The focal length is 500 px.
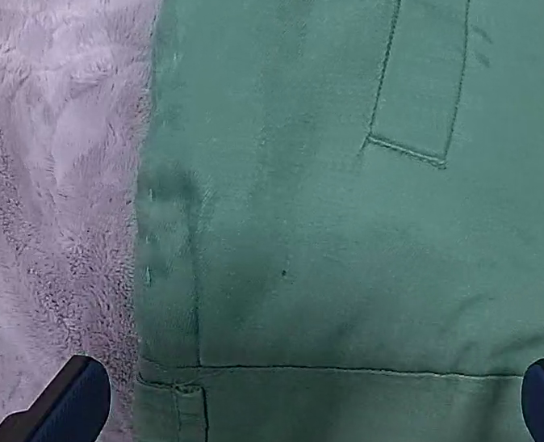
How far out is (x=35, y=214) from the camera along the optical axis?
0.427 feet

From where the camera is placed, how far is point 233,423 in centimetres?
12.6

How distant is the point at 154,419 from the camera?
4.92 inches

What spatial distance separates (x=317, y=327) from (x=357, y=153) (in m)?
0.046

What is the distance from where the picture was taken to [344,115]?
0.412 ft

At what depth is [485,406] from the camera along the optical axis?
0.127 metres

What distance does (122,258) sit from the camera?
0.424ft

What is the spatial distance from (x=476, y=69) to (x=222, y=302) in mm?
94

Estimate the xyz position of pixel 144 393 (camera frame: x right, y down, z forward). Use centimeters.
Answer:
(-3.5, 4.6, 12.5)

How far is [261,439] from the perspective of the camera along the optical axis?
0.127 meters

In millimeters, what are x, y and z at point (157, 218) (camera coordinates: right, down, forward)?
(-29, -1, 123)

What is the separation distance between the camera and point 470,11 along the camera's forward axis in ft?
0.416

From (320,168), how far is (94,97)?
67 mm

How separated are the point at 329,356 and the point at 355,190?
0.145 feet

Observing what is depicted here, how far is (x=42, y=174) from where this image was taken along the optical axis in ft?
0.429

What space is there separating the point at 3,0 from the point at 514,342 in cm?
18.8

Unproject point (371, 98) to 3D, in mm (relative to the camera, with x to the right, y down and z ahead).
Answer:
(26, -32, 126)

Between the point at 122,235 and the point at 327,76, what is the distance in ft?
0.225
